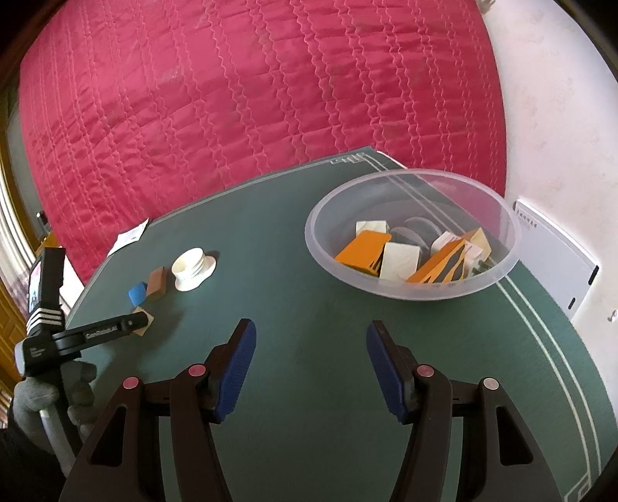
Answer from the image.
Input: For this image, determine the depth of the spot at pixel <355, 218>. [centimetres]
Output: I'd say 28.4 centimetres.
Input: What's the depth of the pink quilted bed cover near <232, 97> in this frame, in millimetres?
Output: I'd estimate 440 millimetres.
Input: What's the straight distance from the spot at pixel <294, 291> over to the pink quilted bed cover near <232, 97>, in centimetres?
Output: ~49.4 centimetres
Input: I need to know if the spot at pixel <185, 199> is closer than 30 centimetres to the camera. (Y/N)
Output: N.
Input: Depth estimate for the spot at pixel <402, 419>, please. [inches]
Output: 2.4 inches.
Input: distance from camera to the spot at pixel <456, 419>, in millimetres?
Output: Estimated at 102 millimetres.
